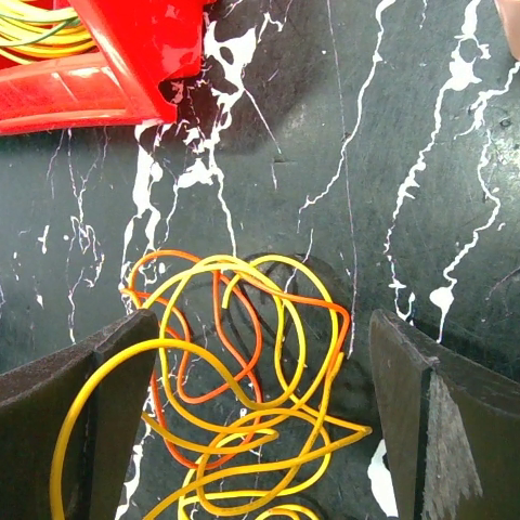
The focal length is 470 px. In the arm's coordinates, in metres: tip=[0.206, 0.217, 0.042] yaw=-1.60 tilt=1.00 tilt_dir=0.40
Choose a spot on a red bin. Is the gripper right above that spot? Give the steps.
Red bin: pixel (93, 89)
Spot straight below the gripper: (305, 312)
Gap right in the image ≈ -0.066 m
Gap up in the image ≈ 0.084 m
Image right, in the arm's axes = (cos(yaw), sin(yaw)) = (cos(-1.60), sin(-1.60)) = (-0.029, -1.000)
Image up, in the arm's axes = (-sin(yaw), cos(yaw)) = (1.000, -0.029)
Move = gap right × image right + gap up × image up = -0.066 × (-0.029, -1.000) + 0.084 × (1.000, -0.029) = (0.086, 0.064) m
Target = tip + move = (0.206, 0.217) + (0.086, 0.064) = (0.292, 0.281) m
Distance to move = √(0.086² + 0.064²) = 0.107 m
Lined up (within 0.02 m)? 0.107 ≥ 0.02, so no
